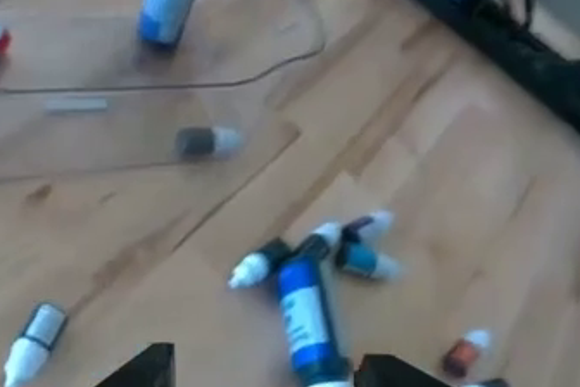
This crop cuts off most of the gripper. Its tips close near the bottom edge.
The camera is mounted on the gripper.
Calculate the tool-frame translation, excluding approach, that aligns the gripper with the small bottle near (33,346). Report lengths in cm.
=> 10.7cm to the left, 7.8cm down.
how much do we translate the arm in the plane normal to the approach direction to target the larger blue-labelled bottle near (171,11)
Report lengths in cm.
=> 4.7cm to the left, 9.7cm up.
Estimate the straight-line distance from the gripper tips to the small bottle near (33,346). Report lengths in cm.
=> 20.7cm.
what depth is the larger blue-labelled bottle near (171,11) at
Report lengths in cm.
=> 40.6cm.
